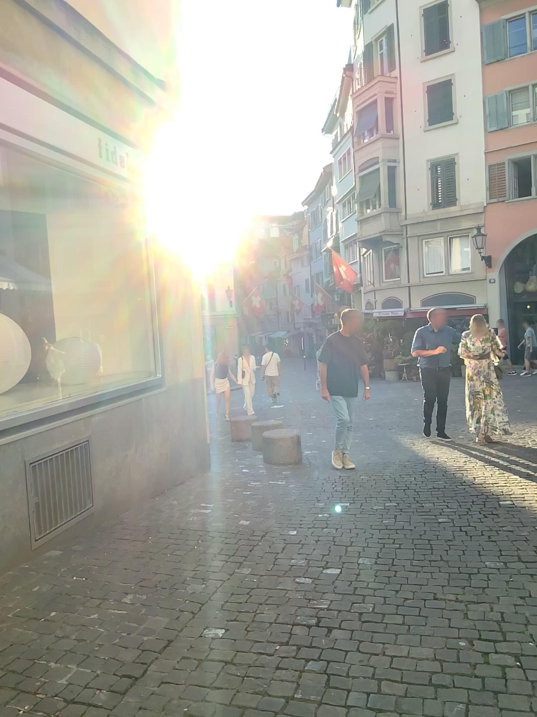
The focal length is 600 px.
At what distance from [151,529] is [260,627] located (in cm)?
176

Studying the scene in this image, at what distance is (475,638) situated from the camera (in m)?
2.71

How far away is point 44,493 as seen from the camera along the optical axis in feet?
13.4

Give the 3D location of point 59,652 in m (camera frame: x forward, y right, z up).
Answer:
(2.70, -0.94, -1.37)

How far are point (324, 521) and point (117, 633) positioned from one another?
84.3 inches

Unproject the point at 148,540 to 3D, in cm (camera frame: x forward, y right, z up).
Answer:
(421, -84, -134)

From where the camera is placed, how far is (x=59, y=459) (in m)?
4.25

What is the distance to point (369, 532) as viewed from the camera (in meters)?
4.34

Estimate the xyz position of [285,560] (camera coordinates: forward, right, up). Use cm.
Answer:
(382, 12, -134)

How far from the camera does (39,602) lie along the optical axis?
320 centimetres

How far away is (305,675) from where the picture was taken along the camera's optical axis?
2479 mm

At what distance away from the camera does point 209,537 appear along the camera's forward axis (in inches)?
169

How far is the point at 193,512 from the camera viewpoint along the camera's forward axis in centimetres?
492

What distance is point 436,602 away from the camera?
3111 millimetres

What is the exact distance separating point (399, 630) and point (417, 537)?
1395mm
